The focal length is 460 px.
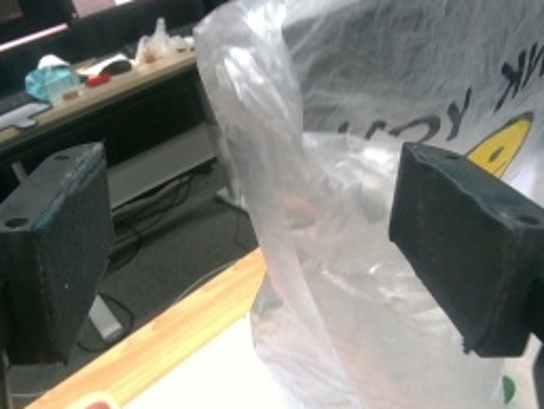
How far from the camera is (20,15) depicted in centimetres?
130.8

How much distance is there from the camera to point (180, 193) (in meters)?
2.200

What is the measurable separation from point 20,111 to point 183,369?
100.4cm

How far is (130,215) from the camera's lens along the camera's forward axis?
209.5 centimetres

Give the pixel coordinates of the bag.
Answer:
(331, 79)

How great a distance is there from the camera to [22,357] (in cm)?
7.8

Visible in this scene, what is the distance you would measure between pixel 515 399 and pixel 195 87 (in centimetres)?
163.6

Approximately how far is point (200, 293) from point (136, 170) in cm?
130.1

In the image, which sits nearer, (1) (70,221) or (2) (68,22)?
(1) (70,221)

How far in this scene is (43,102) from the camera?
3.816 ft

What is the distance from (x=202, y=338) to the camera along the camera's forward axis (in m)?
0.459

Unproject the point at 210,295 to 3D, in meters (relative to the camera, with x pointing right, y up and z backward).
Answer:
(-0.070, -0.103, -0.516)

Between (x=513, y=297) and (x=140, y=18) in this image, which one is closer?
(x=513, y=297)

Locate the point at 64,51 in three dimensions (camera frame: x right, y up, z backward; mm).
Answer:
(-681, 501, -1448)

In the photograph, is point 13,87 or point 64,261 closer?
point 64,261

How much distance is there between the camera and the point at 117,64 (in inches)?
50.48

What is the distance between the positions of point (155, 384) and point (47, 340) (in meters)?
0.362

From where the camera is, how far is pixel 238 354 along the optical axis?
0.418 metres
